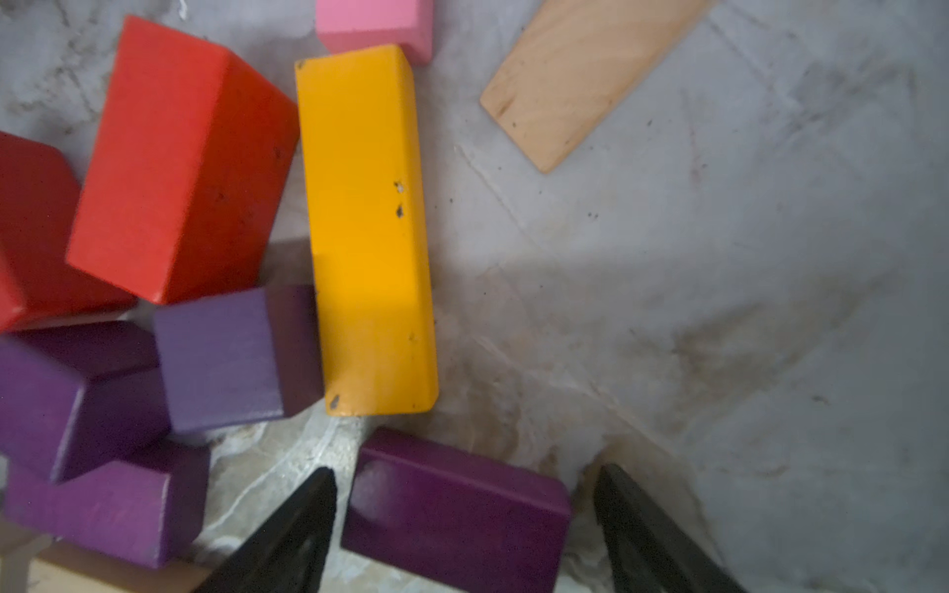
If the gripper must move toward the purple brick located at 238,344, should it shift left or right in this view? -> Left
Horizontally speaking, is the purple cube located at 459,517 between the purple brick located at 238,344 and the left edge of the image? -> No
